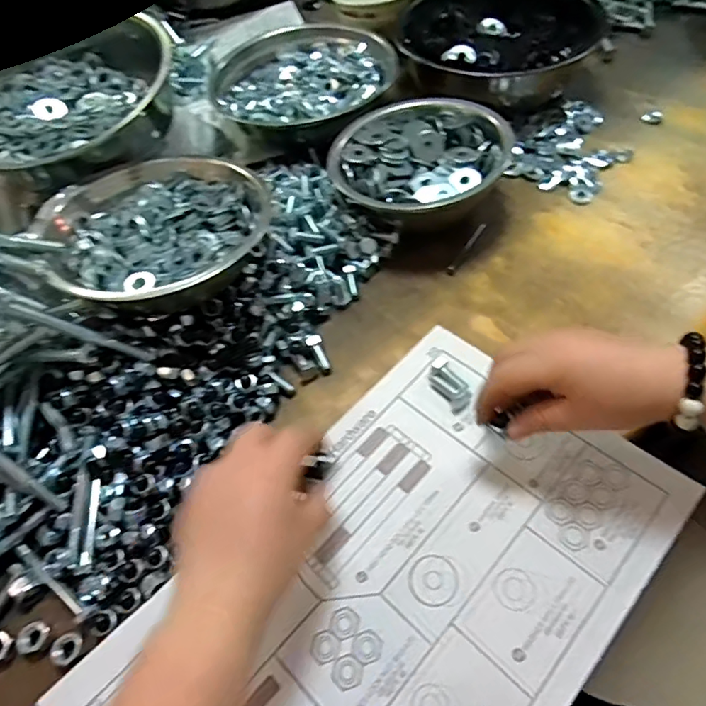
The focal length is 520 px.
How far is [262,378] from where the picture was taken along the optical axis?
43.5cm

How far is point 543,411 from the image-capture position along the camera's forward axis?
1.045ft

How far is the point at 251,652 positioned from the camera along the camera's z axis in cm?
24.5

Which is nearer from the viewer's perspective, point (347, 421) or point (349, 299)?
point (347, 421)

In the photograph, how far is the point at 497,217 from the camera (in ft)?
1.770

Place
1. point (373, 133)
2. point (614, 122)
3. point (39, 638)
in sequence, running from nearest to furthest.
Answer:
point (39, 638) → point (373, 133) → point (614, 122)

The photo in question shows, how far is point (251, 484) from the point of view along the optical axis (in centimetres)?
27.4

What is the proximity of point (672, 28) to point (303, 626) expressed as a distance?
0.860 metres

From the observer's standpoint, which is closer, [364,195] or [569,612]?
[569,612]

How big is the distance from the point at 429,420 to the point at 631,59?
2.014ft

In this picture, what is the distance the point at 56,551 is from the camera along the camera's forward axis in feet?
1.201

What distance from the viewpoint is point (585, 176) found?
0.560m

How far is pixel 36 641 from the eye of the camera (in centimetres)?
34.1

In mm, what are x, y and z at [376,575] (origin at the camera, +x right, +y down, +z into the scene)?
(16, 147, 345)

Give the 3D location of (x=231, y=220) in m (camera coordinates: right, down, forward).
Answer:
(-0.107, -0.116, 0.460)

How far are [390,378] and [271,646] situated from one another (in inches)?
8.23

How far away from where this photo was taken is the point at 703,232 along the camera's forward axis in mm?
500

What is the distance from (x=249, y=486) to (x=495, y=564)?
17.5cm

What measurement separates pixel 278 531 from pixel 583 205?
45.4cm

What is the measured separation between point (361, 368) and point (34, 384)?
26.4 centimetres

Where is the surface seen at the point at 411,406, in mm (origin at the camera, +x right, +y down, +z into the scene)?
(46, 42, 413)

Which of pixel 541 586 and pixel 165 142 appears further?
pixel 165 142

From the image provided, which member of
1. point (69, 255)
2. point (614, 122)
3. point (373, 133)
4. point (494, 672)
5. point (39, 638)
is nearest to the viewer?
point (494, 672)
